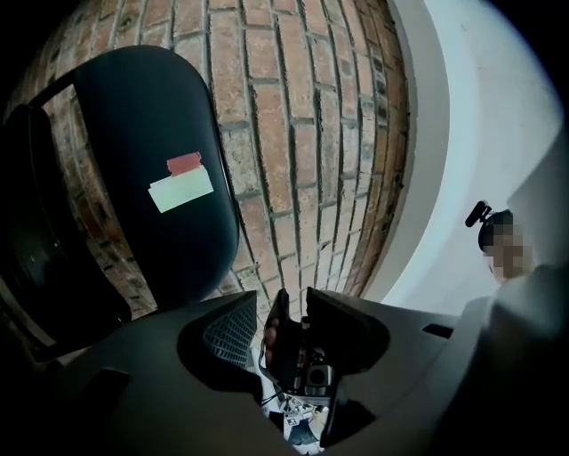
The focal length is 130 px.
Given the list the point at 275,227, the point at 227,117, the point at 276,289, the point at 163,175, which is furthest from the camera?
the point at 276,289

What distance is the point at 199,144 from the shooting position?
0.456 feet

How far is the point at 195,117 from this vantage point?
4.79 inches

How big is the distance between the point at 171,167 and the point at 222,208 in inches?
3.44

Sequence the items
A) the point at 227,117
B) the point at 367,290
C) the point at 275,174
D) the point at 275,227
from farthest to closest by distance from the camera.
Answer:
the point at 367,290, the point at 275,227, the point at 275,174, the point at 227,117

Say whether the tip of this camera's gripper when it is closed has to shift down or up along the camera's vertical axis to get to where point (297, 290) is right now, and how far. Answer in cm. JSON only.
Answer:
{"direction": "down", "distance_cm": 17.0}

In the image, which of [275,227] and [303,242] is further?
[303,242]

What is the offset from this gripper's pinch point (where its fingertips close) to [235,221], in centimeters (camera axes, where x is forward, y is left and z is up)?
(9.7, 8.6, 6.0)

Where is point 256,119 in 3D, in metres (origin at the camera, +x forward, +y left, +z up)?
(0.175, 0.043, 0.164)

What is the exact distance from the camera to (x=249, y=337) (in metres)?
0.089

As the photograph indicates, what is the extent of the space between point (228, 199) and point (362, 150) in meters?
0.301

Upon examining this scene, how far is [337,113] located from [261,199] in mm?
225

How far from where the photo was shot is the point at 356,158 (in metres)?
0.265

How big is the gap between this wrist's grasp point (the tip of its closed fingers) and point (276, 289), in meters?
0.309

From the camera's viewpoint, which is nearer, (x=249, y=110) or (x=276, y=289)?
(x=249, y=110)

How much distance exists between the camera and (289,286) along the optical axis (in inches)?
15.69

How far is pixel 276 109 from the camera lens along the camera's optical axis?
0.576ft

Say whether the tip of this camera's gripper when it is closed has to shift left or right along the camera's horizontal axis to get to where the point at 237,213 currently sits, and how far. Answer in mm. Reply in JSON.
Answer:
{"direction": "left", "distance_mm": 93}

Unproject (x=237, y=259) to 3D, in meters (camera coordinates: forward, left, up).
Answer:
(0.286, 0.104, -0.077)

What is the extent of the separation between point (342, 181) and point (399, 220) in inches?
11.32

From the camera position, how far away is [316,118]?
0.659 ft

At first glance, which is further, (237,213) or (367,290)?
(367,290)

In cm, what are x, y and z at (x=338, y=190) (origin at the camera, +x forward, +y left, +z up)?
(29.0, -12.3, 8.0)

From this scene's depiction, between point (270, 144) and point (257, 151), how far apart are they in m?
0.025

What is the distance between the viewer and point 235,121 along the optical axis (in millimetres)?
166

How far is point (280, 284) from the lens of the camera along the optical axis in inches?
14.97

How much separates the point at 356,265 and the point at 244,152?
55.0cm
